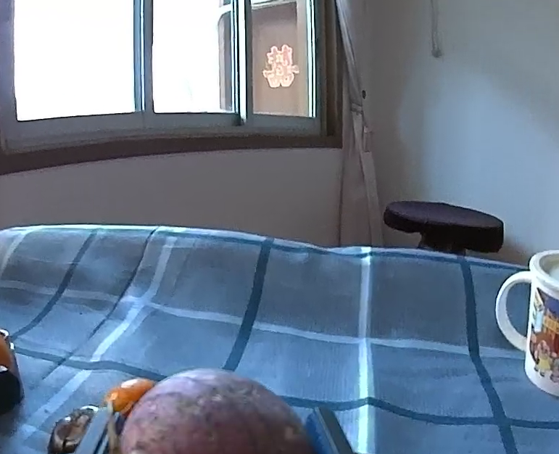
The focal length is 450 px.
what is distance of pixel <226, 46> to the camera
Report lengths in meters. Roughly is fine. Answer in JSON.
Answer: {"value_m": 1.91}
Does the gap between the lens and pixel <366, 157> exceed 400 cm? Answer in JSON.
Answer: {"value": false}
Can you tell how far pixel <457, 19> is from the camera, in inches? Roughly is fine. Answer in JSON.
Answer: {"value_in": 87}
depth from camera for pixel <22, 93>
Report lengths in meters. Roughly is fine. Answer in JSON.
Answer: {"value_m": 1.20}
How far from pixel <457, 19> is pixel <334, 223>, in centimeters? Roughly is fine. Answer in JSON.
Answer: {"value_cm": 144}
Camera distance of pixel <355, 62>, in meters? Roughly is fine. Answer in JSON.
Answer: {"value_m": 2.34}
